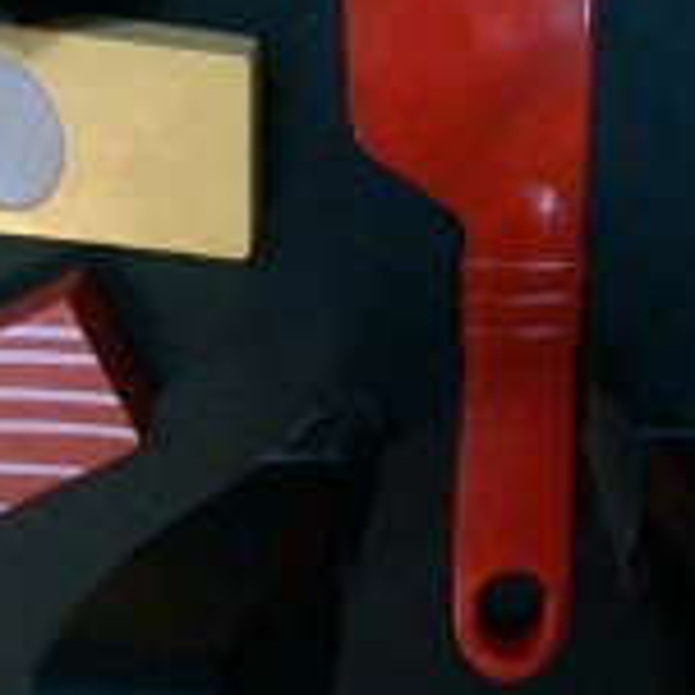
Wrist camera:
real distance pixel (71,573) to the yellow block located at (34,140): 7 cm.
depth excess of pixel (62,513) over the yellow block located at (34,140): 3 cm.
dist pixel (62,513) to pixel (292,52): 8 cm.
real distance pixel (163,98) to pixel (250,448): 5 cm.
